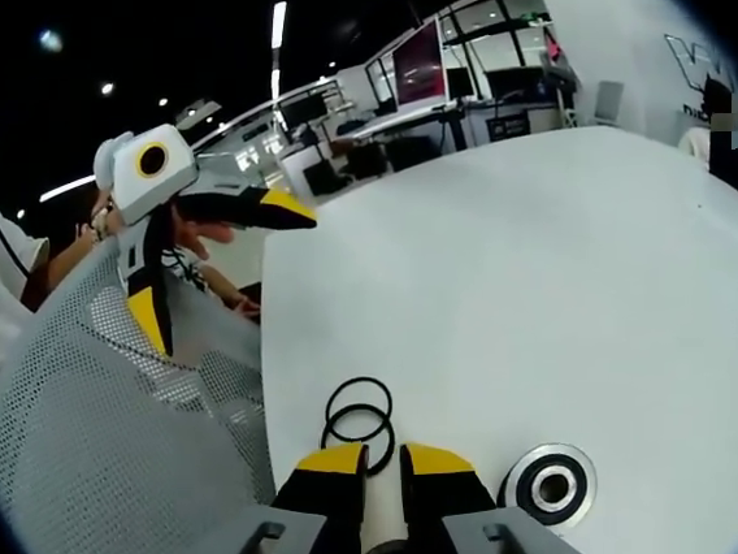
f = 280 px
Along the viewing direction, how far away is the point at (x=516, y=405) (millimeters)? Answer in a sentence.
From where the picture was taken, the point at (x=516, y=405) is about 117 mm away.

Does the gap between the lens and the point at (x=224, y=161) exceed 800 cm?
No.

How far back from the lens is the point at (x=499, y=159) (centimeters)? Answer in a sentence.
The estimated depth of the point at (x=499, y=159) from the camera is 44.2 cm.

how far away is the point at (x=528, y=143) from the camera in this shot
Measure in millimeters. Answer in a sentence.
Along the camera's viewing axis, the point at (x=528, y=143) is 505 mm out.

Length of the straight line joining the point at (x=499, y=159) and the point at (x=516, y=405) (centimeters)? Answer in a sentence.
The distance of the point at (x=499, y=159) from the point at (x=516, y=405) is about 46.8 cm.

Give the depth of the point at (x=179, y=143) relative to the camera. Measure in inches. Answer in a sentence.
The range from the camera to the point at (x=179, y=143) is 6.5 in.

